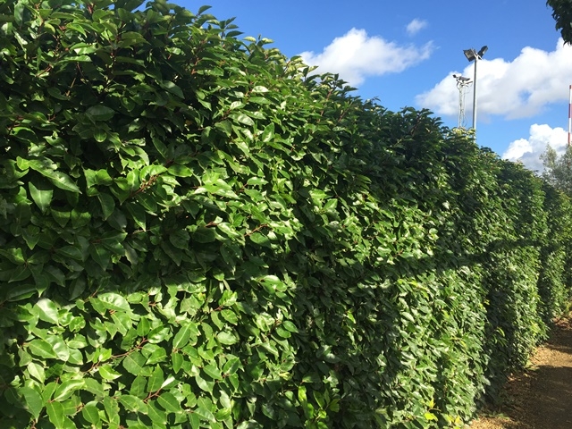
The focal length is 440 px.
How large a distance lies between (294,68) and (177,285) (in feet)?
6.51

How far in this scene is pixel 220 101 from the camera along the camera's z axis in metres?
2.07

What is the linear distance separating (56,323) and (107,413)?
381mm

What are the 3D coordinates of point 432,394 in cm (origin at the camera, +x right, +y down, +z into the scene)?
(126, 155, 383)

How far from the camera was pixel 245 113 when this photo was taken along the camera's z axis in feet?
6.95

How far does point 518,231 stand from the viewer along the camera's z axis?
272 inches

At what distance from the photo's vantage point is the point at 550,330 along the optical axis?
9469mm

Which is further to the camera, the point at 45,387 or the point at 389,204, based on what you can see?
the point at 389,204

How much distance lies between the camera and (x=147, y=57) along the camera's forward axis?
1.79 meters

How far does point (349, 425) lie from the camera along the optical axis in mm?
2791

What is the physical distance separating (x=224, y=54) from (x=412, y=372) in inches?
110

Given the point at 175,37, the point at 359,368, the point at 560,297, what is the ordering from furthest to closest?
1. the point at 560,297
2. the point at 359,368
3. the point at 175,37

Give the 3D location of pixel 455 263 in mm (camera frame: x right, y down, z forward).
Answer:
(1688, 486, 4426)

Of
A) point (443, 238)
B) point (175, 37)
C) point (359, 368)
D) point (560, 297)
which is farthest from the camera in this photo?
point (560, 297)

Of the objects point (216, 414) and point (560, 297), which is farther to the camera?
point (560, 297)

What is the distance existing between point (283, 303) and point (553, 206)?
9.53m

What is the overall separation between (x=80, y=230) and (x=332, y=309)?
65.6 inches

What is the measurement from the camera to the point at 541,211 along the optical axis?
8367 millimetres

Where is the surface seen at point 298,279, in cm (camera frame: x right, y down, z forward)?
(7, 37, 254)

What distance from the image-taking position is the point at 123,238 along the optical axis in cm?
162

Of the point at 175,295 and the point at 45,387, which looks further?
the point at 175,295

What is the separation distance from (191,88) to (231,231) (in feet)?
2.11

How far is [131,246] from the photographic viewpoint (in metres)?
1.69
